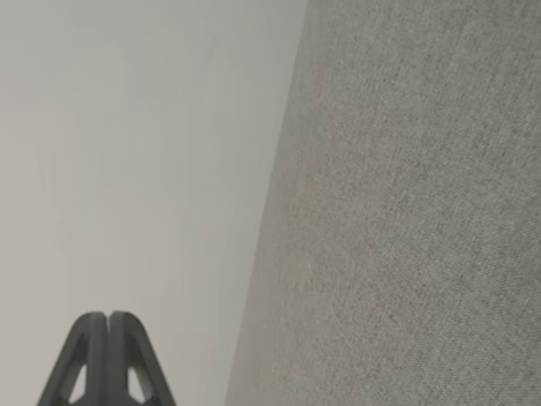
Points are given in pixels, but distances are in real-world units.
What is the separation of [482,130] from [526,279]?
0.156ft

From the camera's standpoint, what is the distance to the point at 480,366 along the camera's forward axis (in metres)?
0.190

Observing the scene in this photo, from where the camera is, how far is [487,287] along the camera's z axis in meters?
0.190

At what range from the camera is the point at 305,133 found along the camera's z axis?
323 millimetres

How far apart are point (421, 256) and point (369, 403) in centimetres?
6.6

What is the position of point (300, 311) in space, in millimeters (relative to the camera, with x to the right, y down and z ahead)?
(15, 57, 307)

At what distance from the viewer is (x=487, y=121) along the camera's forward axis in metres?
0.198

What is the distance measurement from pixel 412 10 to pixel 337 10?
6.8 centimetres

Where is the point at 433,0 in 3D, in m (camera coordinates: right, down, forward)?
(0.053, -0.068, 0.226)

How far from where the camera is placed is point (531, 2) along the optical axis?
0.186m

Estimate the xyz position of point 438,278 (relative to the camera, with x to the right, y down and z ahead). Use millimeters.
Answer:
(54, 26, 210)

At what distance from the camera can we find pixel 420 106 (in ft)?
0.745

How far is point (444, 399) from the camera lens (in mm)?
202

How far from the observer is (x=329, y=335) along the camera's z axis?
0.275m

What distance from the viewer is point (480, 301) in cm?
19.2

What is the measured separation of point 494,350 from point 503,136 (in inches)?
2.44
